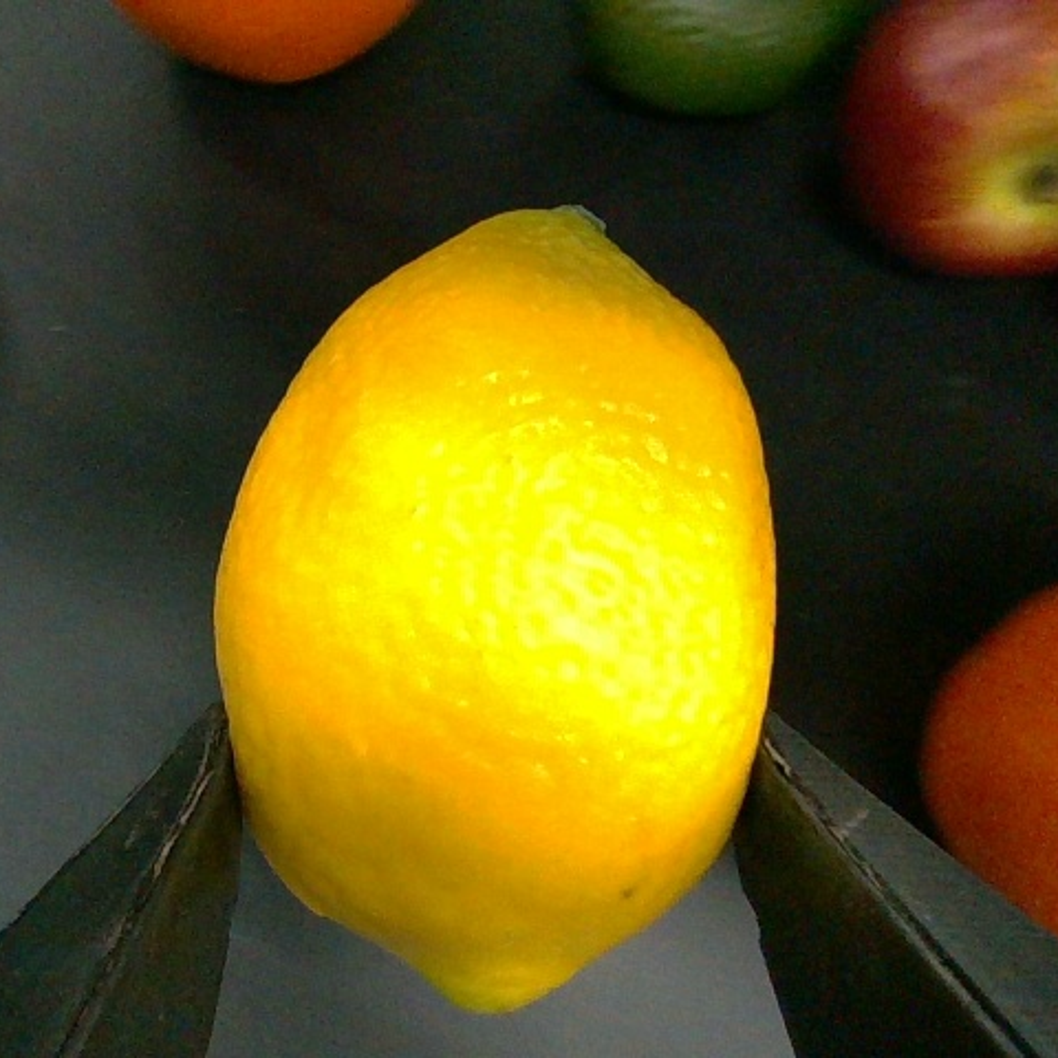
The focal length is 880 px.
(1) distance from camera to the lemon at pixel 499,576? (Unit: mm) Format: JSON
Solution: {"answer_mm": 73}
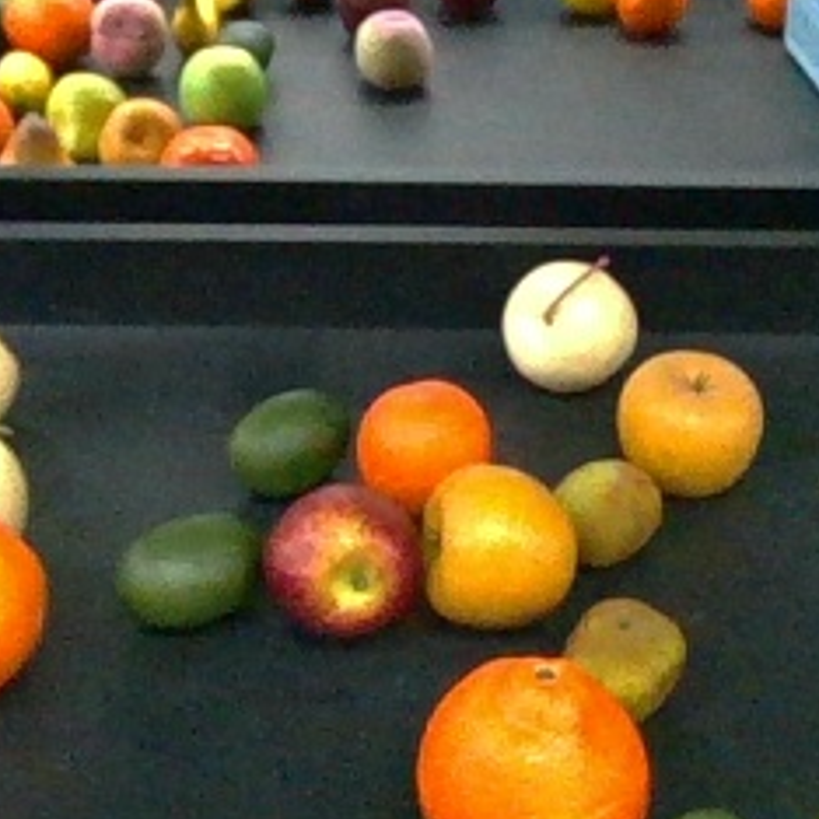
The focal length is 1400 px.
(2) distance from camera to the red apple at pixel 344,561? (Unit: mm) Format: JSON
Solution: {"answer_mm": 713}
